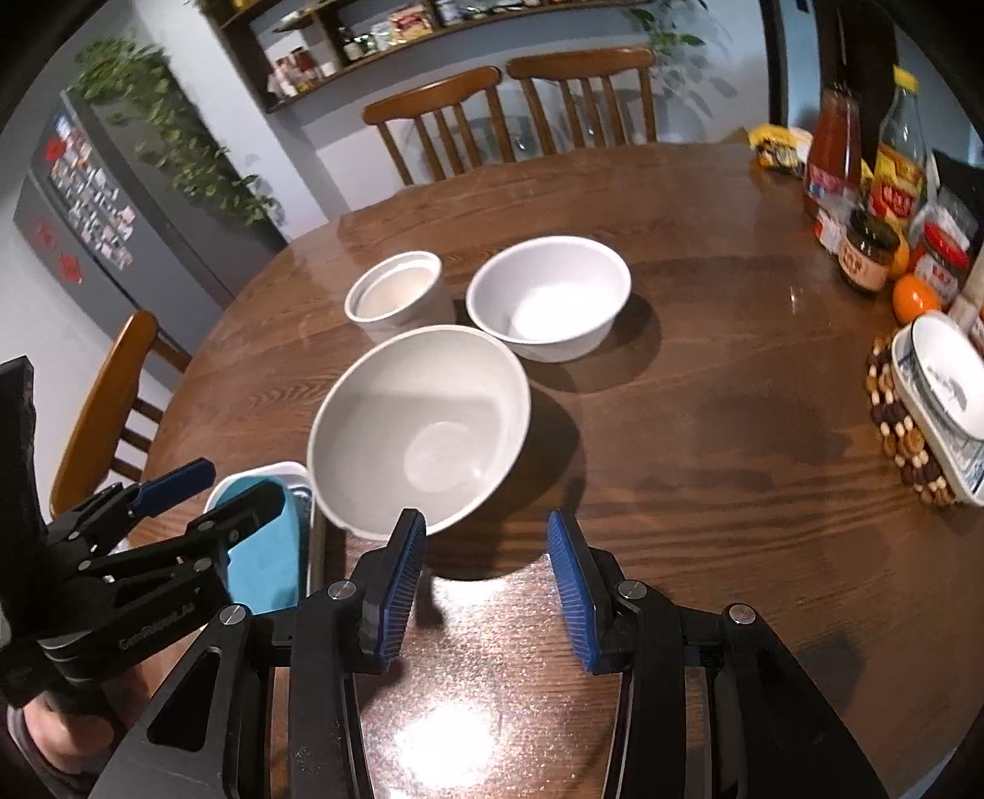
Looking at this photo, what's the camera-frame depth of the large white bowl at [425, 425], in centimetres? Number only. 27
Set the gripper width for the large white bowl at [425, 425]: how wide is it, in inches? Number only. 6
